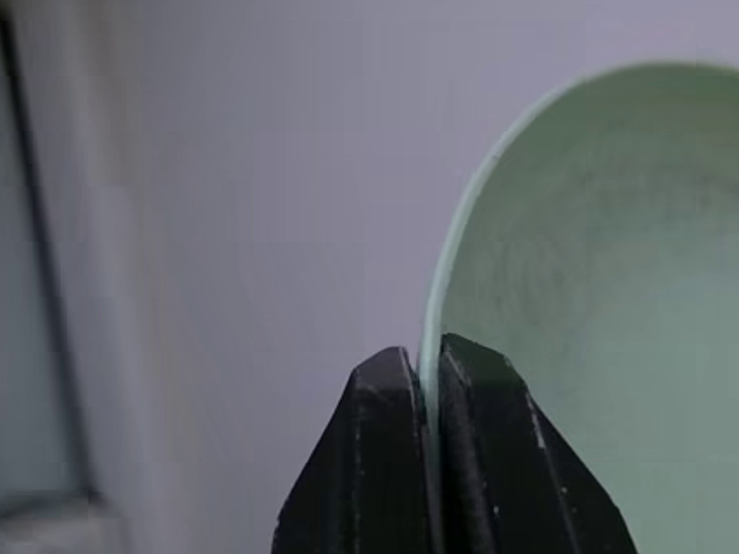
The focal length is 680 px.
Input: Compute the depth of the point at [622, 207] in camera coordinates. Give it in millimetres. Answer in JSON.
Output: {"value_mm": 143}
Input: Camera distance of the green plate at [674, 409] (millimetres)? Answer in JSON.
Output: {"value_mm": 138}
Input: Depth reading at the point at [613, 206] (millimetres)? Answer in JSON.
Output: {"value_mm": 141}
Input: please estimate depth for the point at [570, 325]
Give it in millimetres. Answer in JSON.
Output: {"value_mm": 132}
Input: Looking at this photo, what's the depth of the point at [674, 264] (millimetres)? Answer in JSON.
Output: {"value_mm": 150}
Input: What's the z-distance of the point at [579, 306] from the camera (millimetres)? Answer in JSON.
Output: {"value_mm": 134}
